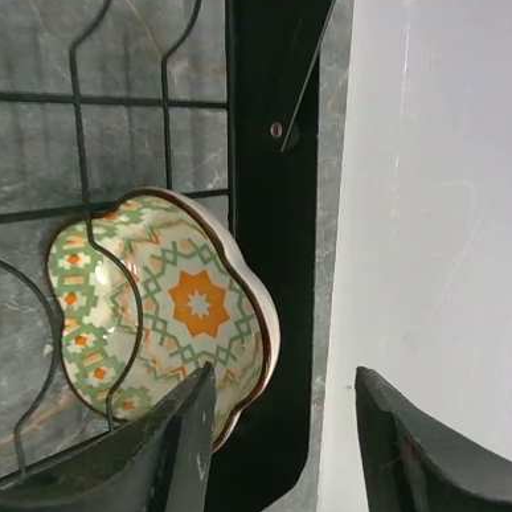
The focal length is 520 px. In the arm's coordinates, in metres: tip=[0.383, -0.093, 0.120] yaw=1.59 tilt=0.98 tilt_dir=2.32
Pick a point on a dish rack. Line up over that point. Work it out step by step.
Dish rack: at (269, 185)
Where the gripper would land: (114, 314)
Error right in the image ≈ 0.055 m
Error up in the image ≈ 0.050 m
Image right, in the arm's axes = (cos(yaw), sin(yaw)) = (cos(1.59), sin(1.59)) = (-0.019, 1.000)
Image up, in the arm's axes = (-sin(yaw), cos(yaw)) = (-1.000, -0.019)
Move = error right × image right + error up × image up = 0.055 × (-0.019, 1.000) + 0.050 × (-1.000, -0.019) = (-0.051, 0.054) m
Target = tip + move = (0.383, -0.093) + (-0.051, 0.054) = (0.332, -0.039) m
Length of the move = √((-0.051)² + 0.054²) = 0.074 m
Lined up before moving (within 0.02 m)? 0.074 ≥ 0.02, so no
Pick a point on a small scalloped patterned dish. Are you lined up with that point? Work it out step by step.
Small scalloped patterned dish: at (168, 311)
Where the gripper would land: (114, 314)
Error right in the image ≈ 0.020 m
Error up in the image ≈ -0.001 m
Image right, in the arm's axes = (cos(yaw), sin(yaw)) = (cos(1.59), sin(1.59)) = (-0.019, 1.000)
Image up, in the arm's axes = (-sin(yaw), cos(yaw)) = (-1.000, -0.019)
Move = error right × image right + error up × image up = 0.020 × (-0.019, 1.000) + (-0.001) × (-1.000, -0.019) = (0.001, 0.020) m
Target = tip + move = (0.383, -0.093) + (0.001, 0.020) = (0.384, -0.073) m
Length of the move = √(0.001² + 0.020²) = 0.02002 m
Lined up (within 0.02 m)? 0.02002 ≥ 0.02, so no
